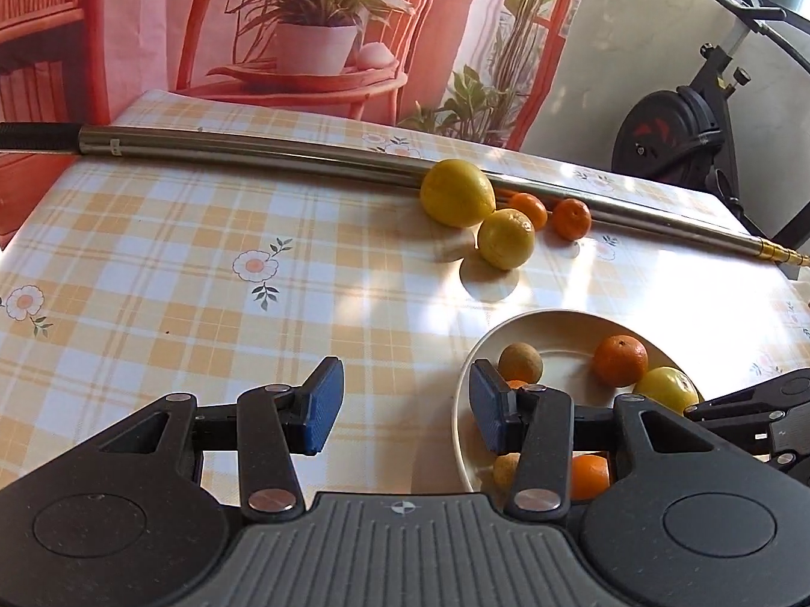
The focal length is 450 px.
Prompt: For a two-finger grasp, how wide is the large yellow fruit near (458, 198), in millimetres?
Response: It's about 56mm across.

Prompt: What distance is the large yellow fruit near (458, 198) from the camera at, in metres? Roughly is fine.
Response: 0.35m.

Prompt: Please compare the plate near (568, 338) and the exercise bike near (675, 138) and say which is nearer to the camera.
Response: Looks like the plate.

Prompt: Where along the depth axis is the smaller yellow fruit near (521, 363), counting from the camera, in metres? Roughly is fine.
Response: 0.25m.

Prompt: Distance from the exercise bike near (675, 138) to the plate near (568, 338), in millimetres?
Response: 1234mm

